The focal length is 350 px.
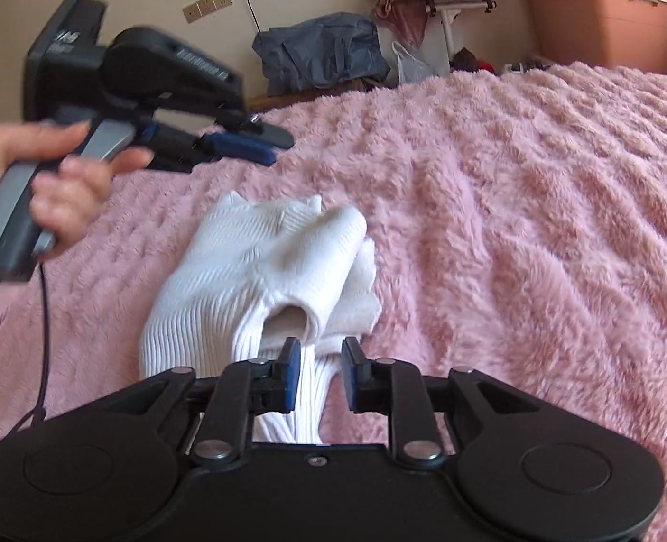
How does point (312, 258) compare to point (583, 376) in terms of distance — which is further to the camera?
point (312, 258)

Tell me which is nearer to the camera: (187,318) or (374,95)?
(187,318)

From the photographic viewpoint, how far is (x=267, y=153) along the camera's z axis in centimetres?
21.1

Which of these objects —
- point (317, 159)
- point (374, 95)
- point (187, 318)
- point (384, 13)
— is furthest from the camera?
point (384, 13)

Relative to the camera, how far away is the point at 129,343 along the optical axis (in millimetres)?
327

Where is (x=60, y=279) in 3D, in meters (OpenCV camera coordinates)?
(-0.461, 0.017, 0.466)

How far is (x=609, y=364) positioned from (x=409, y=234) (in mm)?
208

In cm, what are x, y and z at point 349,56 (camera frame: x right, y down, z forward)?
(7.2, -83.0, 118.9)

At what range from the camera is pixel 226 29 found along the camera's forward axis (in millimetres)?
1312

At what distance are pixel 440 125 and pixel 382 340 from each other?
39.7 centimetres

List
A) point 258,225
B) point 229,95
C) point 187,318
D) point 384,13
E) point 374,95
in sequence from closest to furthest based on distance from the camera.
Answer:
point 229,95, point 187,318, point 258,225, point 374,95, point 384,13

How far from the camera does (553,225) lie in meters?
0.28

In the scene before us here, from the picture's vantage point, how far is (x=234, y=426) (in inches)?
2.45

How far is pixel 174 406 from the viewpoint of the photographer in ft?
0.23

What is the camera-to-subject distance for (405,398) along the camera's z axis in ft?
0.25

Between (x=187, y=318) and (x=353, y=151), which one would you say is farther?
(x=353, y=151)

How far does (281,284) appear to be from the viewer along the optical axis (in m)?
0.23

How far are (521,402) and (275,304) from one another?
0.17m

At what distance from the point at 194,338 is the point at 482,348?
0.20 meters

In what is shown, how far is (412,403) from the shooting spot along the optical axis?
0.07m

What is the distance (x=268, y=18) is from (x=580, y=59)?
1.31 m

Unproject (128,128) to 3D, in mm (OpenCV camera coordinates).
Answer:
(-123, -86, 174)

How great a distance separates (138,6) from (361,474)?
2032 mm
